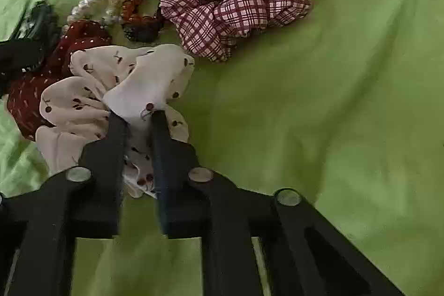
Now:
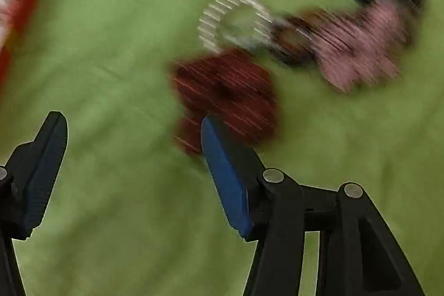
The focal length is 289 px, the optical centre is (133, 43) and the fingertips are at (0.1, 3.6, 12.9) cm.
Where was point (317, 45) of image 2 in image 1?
[164, 4]
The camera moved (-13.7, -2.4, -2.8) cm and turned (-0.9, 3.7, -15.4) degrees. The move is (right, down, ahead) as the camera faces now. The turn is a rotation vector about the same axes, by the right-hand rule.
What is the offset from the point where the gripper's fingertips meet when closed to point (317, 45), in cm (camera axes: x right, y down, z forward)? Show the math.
In image 1: (164, 4)
Lens distortion: too large to triangulate
Estimated depth ≈ 19.9 cm
Right of the camera ≈ 14.9 cm
Down from the camera ≈ 0.2 cm
Offset = (right, down, depth) - fingertips = (14.9, 0.2, 19.9) - (0.1, 3.6, 12.9) = (14.8, -3.4, 7.0) cm
Between the fingers? no
